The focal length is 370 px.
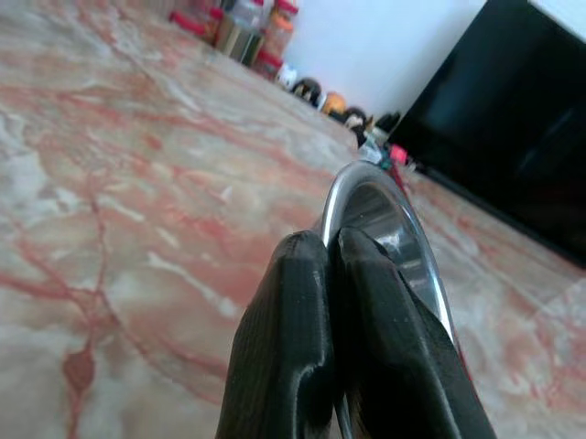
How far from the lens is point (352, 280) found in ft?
0.233

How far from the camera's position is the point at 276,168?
1.576ft

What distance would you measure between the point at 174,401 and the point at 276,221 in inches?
8.40

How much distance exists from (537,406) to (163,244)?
0.372 metres

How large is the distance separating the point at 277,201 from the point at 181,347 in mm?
222

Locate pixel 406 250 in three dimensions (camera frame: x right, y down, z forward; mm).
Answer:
(54, 15, 180)

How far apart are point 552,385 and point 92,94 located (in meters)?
0.581

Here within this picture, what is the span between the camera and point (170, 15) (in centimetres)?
112.1

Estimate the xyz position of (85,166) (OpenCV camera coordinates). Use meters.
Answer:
(-0.167, -0.042, 0.296)

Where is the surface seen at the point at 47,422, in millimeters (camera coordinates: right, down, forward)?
(-105, 86, 158)

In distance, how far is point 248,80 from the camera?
0.756 m

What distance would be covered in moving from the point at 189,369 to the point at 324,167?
1.361 ft

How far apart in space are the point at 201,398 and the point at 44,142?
0.783ft

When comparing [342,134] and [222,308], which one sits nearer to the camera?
[222,308]

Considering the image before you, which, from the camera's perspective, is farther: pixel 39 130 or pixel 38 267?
pixel 39 130

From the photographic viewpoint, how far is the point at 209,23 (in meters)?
1.181

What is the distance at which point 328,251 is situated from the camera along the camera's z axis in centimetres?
9.1

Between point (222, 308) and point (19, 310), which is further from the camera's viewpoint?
point (222, 308)

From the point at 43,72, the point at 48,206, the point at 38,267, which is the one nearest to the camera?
the point at 38,267

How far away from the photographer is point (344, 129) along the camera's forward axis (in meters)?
0.842

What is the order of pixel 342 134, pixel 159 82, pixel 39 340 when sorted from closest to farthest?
pixel 39 340, pixel 159 82, pixel 342 134

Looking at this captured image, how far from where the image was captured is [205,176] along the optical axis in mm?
376

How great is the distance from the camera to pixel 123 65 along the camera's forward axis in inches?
19.44
